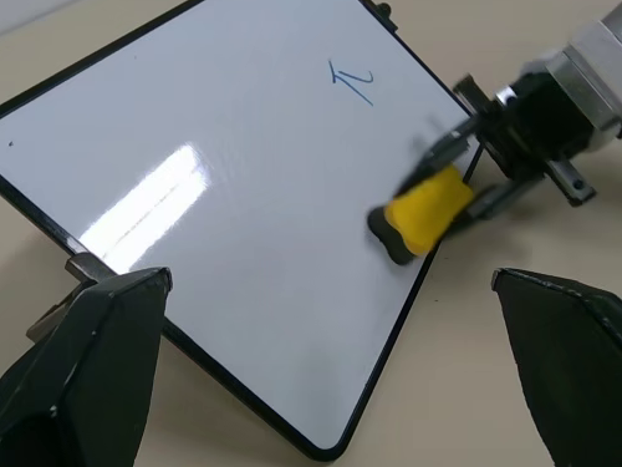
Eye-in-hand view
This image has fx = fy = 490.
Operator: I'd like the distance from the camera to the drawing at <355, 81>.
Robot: around 12.1 inches
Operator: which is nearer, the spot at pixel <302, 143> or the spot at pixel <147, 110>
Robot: the spot at pixel <147, 110>
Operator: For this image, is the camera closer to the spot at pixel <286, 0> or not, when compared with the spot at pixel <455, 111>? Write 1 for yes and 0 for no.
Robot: 1
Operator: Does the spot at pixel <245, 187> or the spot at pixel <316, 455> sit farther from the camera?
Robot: the spot at pixel <245, 187>
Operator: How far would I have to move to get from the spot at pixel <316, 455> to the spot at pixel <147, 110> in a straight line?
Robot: around 6.7 inches
